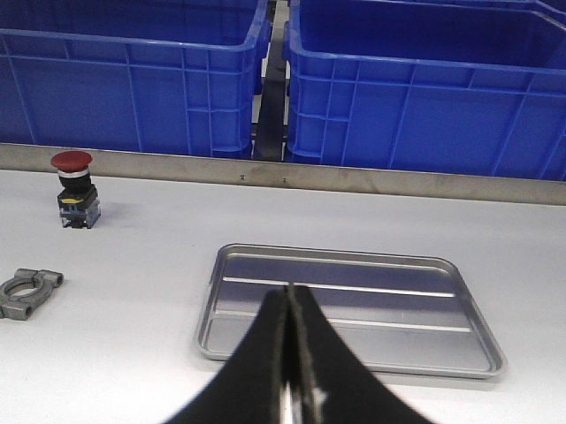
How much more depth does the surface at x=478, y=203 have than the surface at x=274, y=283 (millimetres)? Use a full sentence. Subtracting the depth of the surface at x=274, y=283 from that of the surface at x=478, y=203 gives 178 millimeters.
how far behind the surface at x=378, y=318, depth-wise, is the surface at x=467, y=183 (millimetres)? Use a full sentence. The distance from the camera to the surface at x=467, y=183 minus the distance to the surface at x=378, y=318 comes out to 210 millimeters.
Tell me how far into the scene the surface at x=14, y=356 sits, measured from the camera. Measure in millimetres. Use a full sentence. The estimated depth of the surface at x=14, y=356 from the camera is 318 millimeters.
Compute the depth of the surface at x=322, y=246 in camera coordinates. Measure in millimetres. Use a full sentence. Relative to the camera, the surface at x=322, y=246 sits at a depth of 469 millimeters.
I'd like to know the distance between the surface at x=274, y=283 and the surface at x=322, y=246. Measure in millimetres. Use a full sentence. Going straight from the surface at x=274, y=283 to the surface at x=322, y=246 covers 87 millimeters.
